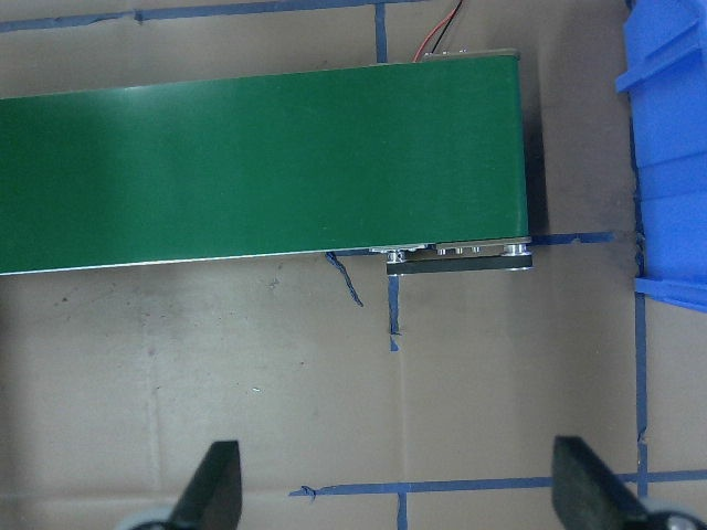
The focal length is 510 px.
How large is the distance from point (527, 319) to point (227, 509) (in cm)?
41.9

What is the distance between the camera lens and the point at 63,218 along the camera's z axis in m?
0.437

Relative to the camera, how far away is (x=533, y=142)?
49.1cm

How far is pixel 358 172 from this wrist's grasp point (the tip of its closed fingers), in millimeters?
299

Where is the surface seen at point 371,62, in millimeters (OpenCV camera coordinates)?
(15, -194, 493)

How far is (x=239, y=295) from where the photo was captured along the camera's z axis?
1.666 feet

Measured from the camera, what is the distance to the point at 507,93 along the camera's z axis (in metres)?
0.419

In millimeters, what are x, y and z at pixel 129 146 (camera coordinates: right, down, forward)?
(-191, -100, 433)

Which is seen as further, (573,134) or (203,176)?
(573,134)

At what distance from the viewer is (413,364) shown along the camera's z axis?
1.658 feet

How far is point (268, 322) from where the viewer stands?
0.508 m

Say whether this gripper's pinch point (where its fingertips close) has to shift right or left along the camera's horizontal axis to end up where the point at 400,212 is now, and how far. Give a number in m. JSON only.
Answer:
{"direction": "right", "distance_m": 0.025}

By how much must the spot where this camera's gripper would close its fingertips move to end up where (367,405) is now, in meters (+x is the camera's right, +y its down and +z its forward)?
(0.000, 0.082, 0.349)

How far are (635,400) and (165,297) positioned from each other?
473 millimetres

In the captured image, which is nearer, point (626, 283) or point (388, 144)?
point (388, 144)

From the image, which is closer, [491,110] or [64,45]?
[491,110]

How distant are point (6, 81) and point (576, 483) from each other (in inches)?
23.62

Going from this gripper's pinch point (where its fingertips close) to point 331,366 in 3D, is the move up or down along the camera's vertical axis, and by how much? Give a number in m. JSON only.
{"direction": "down", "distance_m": 0.042}

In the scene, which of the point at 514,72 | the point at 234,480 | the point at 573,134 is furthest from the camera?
the point at 573,134

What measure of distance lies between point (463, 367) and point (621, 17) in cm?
36.5

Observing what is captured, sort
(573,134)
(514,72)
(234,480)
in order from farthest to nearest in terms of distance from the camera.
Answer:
1. (573,134)
2. (514,72)
3. (234,480)

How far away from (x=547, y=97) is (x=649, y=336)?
25.0 centimetres

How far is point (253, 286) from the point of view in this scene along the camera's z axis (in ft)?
1.663

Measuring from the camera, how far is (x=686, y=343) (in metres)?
0.496

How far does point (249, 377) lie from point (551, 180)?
13.85 inches

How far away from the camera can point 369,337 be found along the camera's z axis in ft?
1.659

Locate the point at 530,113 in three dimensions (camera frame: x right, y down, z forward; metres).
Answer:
(0.167, -0.145, 0.489)
